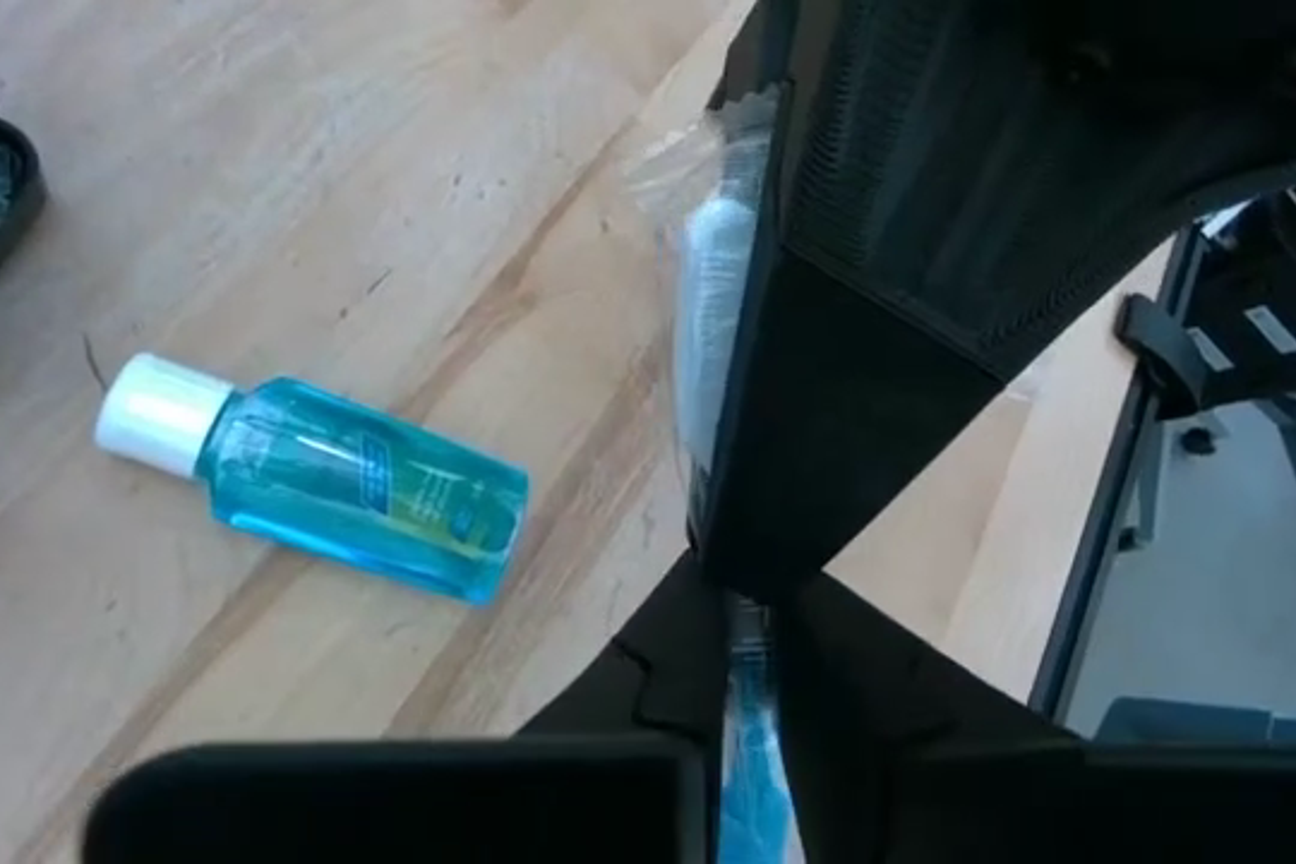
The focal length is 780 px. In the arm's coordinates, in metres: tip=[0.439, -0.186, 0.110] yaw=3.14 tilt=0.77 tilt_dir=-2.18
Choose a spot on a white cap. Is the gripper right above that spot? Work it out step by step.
White cap: pixel (164, 404)
Going straight down, the gripper lands at: (508, 608)
Error right in the picture ≈ -0.081 m
Error up in the picture ≈ 0.039 m
Picture right, in the arm's axes = (cos(yaw), sin(yaw)) = (cos(3.14), sin(3.14)) = (-1.000, 0.002)
Picture up, in the arm's axes = (-sin(yaw), cos(yaw)) = (-0.002, -1.000)
Move = error right · picture right + error up · picture up = -0.081 · (-1.000, 0.002) + 0.039 · (-0.002, -1.000) = (0.081, -0.039) m
Target = tip + move = (0.439, -0.186) + (0.081, -0.039) = (0.520, -0.225) m
Distance to move = √(0.081² + (-0.039)²) = 0.090 m
Lined up (within 0.02 m)? 0.090 ≥ 0.02, so no
